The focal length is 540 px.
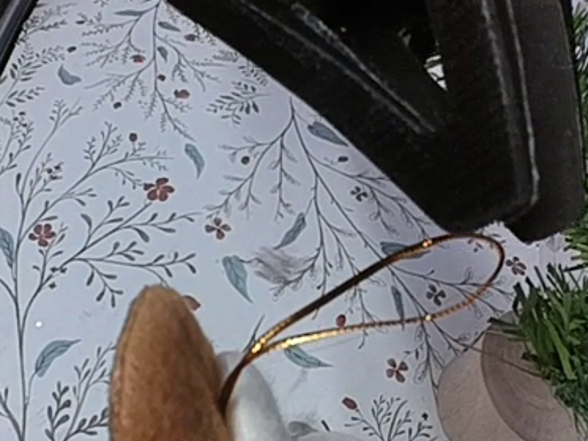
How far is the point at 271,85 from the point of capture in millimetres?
422

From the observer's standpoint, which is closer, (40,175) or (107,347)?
(107,347)

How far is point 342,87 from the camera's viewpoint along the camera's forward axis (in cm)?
8.5

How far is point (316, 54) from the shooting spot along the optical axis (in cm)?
8.6

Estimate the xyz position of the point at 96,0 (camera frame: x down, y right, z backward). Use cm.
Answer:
(-21.1, -18.2, -45.7)

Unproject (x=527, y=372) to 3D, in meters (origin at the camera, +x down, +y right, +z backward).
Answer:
(0.074, 0.119, -0.247)

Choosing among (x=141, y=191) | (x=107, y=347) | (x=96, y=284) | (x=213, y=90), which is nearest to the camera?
(x=107, y=347)

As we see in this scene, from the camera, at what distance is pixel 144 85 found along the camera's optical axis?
0.389 m

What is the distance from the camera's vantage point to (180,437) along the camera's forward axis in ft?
0.207

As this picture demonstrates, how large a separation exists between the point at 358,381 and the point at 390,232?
0.112 metres

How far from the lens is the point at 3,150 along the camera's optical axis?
1.047ft

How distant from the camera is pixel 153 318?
0.237 feet

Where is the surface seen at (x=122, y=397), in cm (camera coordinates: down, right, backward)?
(2.2, -2.1, -6.1)

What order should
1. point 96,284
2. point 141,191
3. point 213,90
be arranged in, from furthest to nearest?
point 213,90, point 141,191, point 96,284

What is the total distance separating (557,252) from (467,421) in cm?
19.4

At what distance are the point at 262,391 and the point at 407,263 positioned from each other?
26.5 cm

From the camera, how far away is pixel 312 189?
1.173 feet

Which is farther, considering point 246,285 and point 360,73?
point 246,285

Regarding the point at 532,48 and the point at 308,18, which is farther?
the point at 308,18

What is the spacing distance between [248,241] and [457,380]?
0.471 ft

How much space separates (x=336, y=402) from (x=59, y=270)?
16.6cm

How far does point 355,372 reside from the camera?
27.9 centimetres

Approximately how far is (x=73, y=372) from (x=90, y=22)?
32.1 cm
